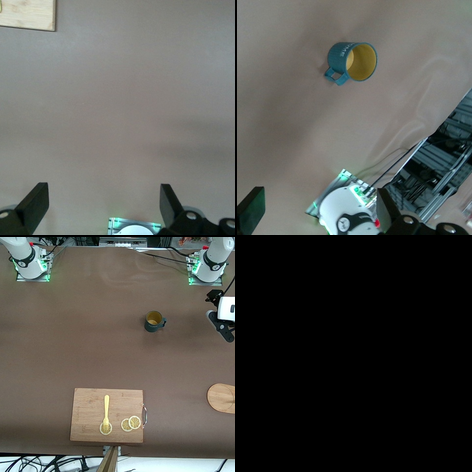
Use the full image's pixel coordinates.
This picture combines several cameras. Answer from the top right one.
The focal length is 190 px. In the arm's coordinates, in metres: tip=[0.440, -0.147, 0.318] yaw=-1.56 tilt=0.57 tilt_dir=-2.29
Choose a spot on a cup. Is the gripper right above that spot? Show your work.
Cup: at (352, 61)
Going straight down, the gripper lands at: (265, 92)
Offset right in the image ≈ 0.213 m
Offset up in the image ≈ 0.050 m
Image right, in the arm's axes = (cos(yaw), sin(yaw)) = (cos(-1.56), sin(-1.56)) = (0.011, -1.000)
Image up, in the arm's axes = (-sin(yaw), cos(yaw)) = (1.000, 0.011)
Move = offset right × image right + offset up × image up = 0.213 × (0.011, -1.000) + 0.050 × (1.000, 0.011) = (0.052, -0.212) m
Goal = tip + move = (0.440, -0.147) + (0.052, -0.212) = (0.492, -0.359) m
Length of the move = √(0.052² + (-0.212)²) = 0.218 m
Lined up (within 0.02 m)? 0.218 ≥ 0.02, so no
